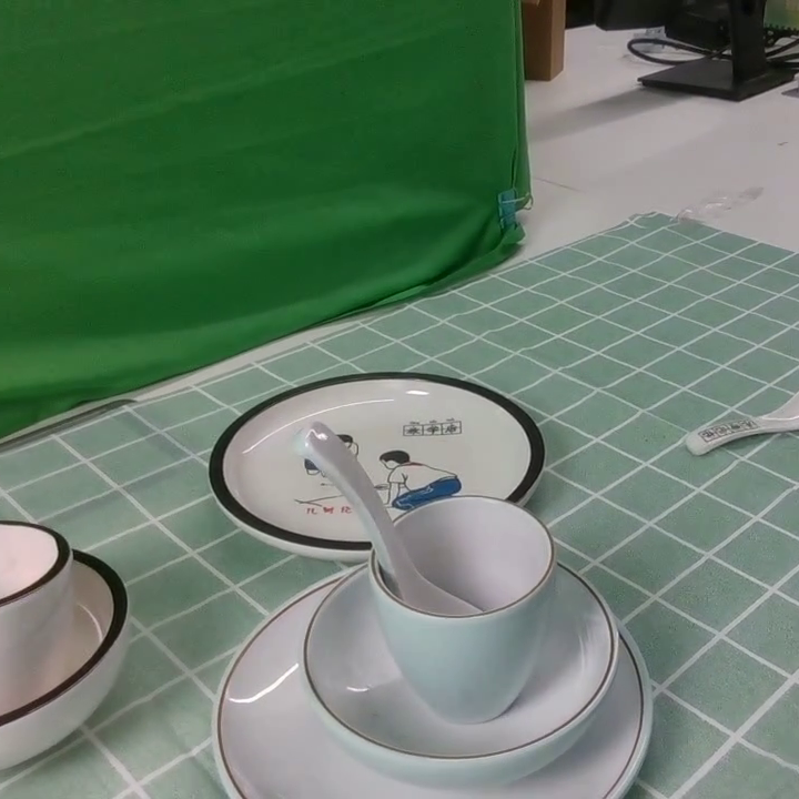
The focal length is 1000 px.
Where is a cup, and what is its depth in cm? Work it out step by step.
Position in the image: (478, 545)
Edges: (461, 496), (461, 722)
Size in pixels = 722 − 496 = 226 px
Actual size ≈ 9.2 cm
Distance from the camera = focal length × actual size ÷ size in pixels = 1000 × 9.2 ÷ 226 = 40.7 cm
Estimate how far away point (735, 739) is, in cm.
43.5
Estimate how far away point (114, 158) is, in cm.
62.8
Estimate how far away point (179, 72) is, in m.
0.639
